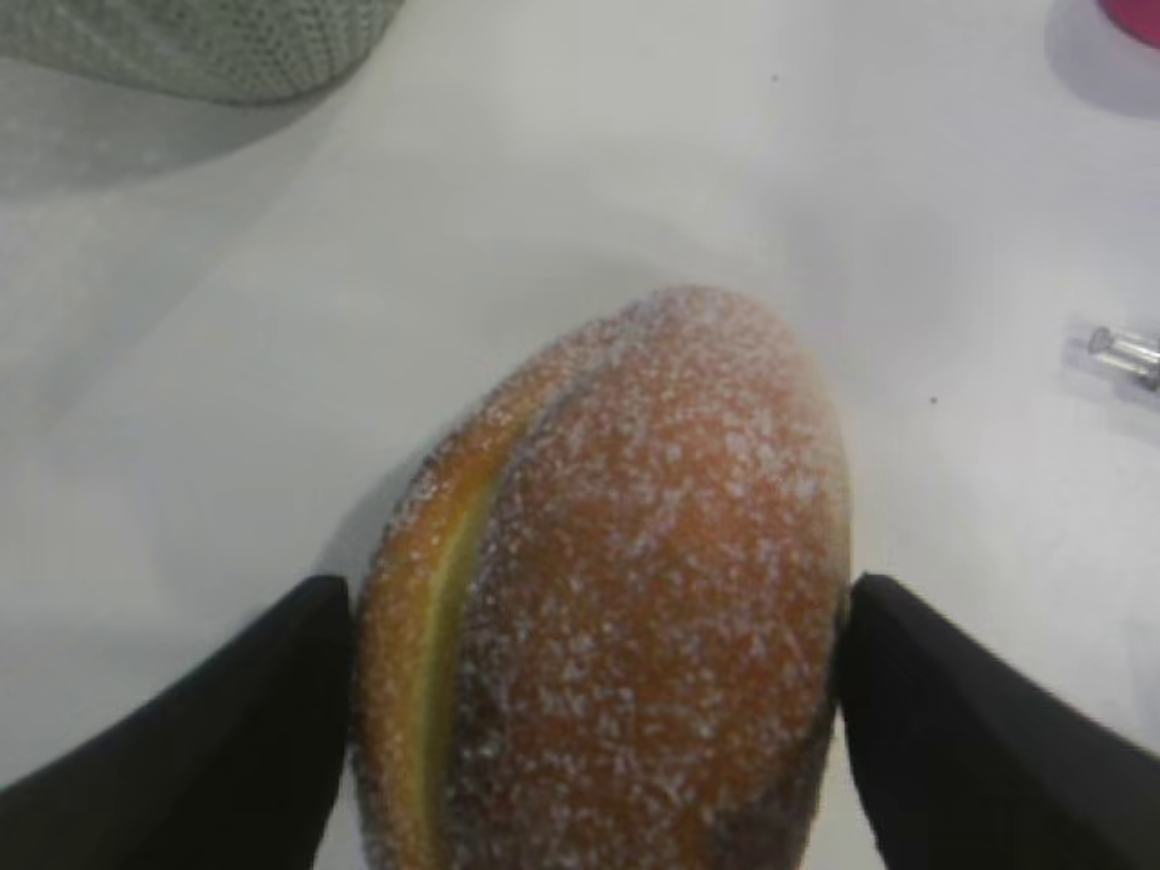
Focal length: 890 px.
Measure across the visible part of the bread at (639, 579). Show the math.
Real size ≈ 5.9 cm
Edge pixels: (370, 579), (847, 579)
Size in pixels = 847 − 370 = 477 px
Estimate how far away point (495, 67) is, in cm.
18.1
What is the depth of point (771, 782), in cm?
9.7
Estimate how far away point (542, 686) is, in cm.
9.6
